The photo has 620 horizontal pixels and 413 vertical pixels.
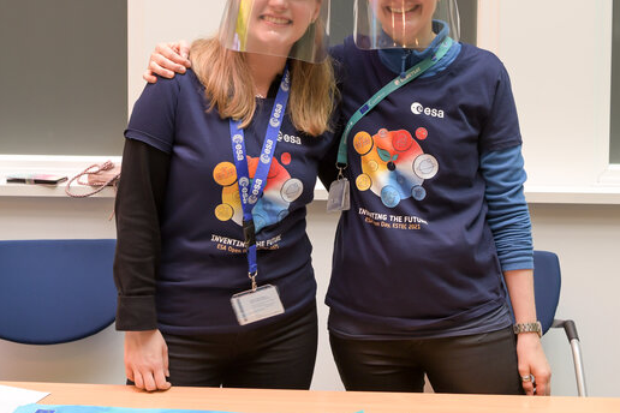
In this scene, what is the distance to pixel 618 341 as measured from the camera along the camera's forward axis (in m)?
2.61

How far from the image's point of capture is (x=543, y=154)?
8.41 feet

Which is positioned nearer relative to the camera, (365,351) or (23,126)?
(365,351)

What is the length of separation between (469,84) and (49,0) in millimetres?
2047

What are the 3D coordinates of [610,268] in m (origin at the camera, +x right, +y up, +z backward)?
(1.14, -0.23, -2.57)

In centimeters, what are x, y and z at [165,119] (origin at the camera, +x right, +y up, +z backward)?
(-28, 17, -130)

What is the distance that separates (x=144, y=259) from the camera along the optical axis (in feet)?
4.30

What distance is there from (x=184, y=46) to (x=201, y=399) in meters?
0.72

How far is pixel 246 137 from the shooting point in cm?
137

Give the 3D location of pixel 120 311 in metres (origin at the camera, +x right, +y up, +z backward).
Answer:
(-0.36, -0.20, -1.30)

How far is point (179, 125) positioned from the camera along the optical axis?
1.33 metres

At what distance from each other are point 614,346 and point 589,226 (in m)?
0.47

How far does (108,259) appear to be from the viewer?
2467 mm

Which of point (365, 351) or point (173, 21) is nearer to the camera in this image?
point (365, 351)

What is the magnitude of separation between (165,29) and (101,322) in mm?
1110

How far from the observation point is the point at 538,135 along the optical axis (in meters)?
2.55

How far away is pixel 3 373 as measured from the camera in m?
2.69

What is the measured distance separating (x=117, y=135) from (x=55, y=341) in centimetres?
88

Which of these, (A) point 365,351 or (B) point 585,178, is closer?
(A) point 365,351

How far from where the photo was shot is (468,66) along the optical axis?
146 cm

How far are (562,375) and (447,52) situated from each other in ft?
5.52
